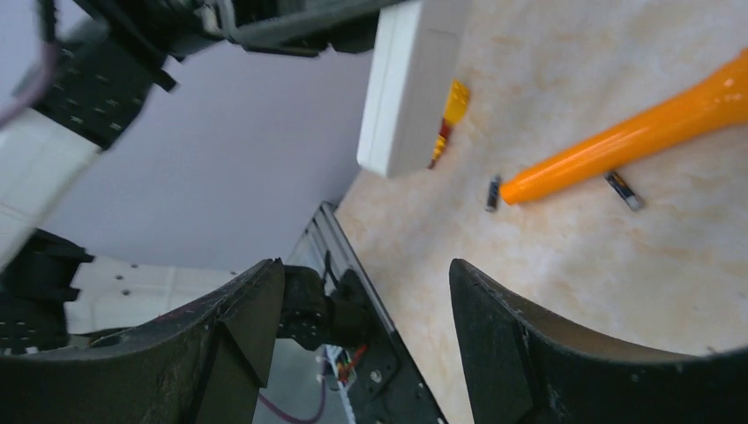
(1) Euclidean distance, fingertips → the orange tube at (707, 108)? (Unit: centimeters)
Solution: 27.6 cm
